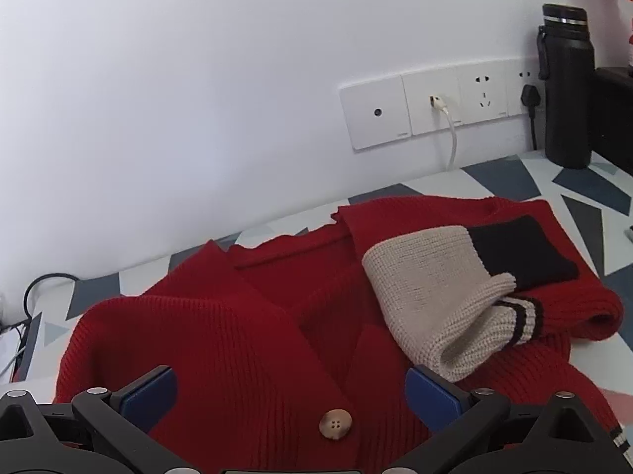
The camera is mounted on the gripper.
How wide does the wooden button measure (centimetres)? Roughly is fine.
About 2 cm.
I'd like to know which is nearer the camera: the wooden button or the black flask.
The wooden button.
Estimate the camera's range to the red cardigan. In centimetres, please. Roughly is fine.
About 31 cm.
I want to know how far the black flask at column 567, row 90 is from the wooden button at column 335, row 425. In centimetres, please. Roughly is fine.
About 48 cm.
